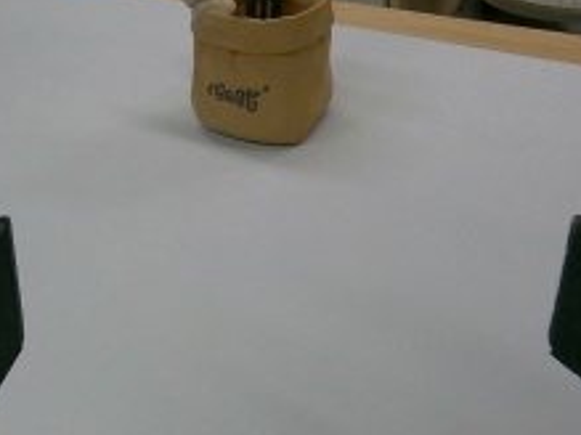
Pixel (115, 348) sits 0.229 m from the camera.
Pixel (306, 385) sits 0.215 m from the camera.
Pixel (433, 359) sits 0.223 m from the camera.
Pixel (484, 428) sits 0.201 m from the camera.
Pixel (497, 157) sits 0.318 m from the camera.
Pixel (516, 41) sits 0.469 m from the camera.
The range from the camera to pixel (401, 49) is 0.425 m.
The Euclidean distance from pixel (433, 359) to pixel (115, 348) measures 0.124 m.
